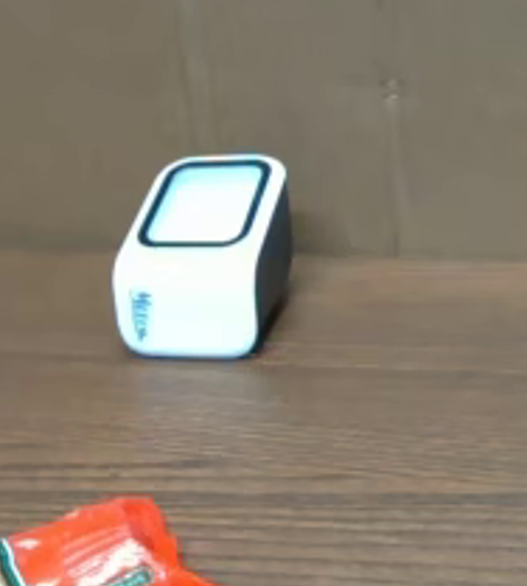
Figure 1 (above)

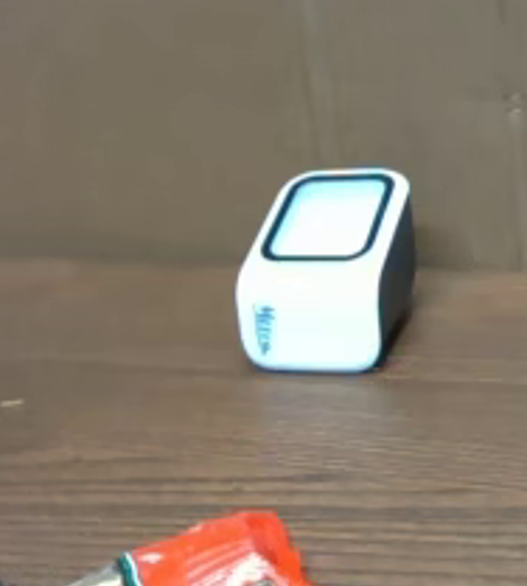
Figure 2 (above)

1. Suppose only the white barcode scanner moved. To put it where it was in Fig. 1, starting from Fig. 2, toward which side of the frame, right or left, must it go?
left
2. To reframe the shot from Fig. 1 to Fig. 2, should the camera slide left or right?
left
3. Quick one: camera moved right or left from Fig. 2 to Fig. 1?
right
